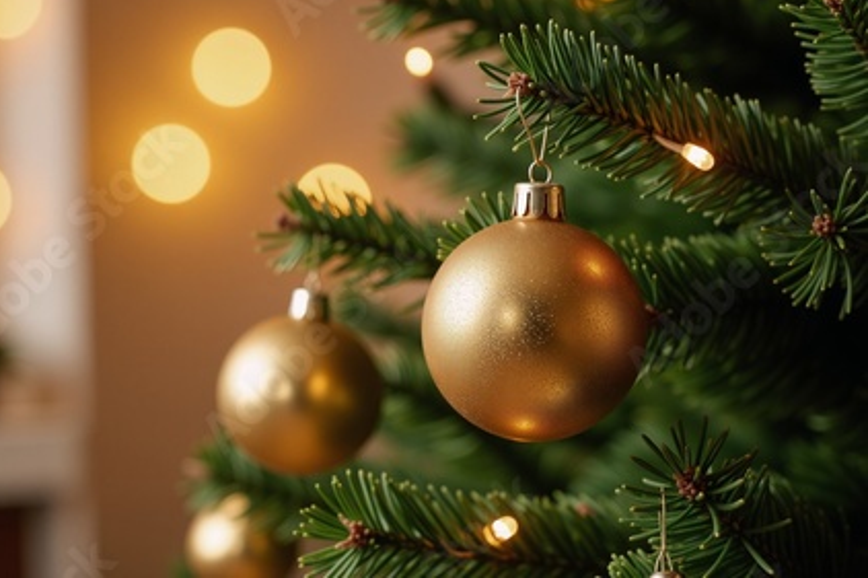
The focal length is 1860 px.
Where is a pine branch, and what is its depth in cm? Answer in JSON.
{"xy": [651, 110], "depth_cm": 52.3}
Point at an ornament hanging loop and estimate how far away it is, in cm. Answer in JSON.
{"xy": [533, 145], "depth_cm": 54.7}
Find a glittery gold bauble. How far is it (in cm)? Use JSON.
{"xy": [533, 323], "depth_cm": 51.1}
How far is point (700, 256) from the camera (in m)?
0.550
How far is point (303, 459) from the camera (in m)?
0.607
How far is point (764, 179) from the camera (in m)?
0.535
